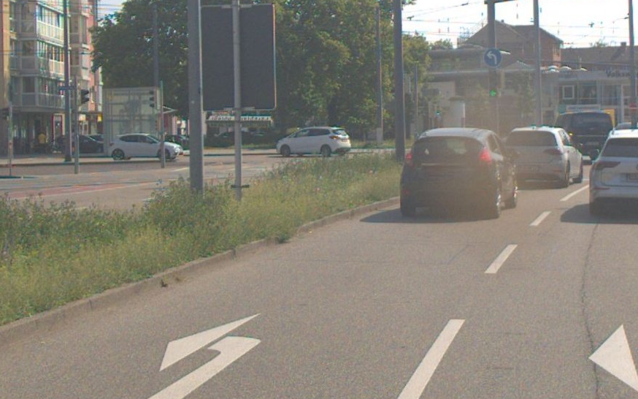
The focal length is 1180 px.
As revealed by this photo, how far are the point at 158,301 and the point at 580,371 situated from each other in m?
4.44

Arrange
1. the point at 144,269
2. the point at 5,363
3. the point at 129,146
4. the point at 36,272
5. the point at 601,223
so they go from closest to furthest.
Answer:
the point at 5,363 → the point at 36,272 → the point at 144,269 → the point at 601,223 → the point at 129,146

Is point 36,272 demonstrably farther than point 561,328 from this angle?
Yes

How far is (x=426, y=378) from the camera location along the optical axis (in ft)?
24.1

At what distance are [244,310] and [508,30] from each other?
94.0ft

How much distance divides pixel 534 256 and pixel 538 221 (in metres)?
4.57

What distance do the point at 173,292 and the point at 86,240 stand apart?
1615mm

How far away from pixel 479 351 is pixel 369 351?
2.50 ft

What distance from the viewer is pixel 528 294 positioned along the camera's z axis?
35.7 ft

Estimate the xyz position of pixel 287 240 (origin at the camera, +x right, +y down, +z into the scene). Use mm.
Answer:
(-417, 515, 15713)

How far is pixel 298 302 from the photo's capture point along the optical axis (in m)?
10.5

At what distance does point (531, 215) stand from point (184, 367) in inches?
514

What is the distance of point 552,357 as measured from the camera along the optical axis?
7.99m

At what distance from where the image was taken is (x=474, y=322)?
937 cm

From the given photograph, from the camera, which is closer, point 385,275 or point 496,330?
point 496,330

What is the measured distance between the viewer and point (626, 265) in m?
12.9

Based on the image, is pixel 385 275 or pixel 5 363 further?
pixel 385 275

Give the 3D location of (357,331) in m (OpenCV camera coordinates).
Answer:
(0.29, 0.94, 8.94)

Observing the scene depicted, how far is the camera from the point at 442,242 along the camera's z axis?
15.4 meters

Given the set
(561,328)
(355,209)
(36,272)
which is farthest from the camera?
(355,209)

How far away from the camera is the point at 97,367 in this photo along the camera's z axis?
7729 millimetres

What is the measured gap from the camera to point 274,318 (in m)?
9.40

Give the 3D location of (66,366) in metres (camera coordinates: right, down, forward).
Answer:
(-1.62, 1.02, 7.71)
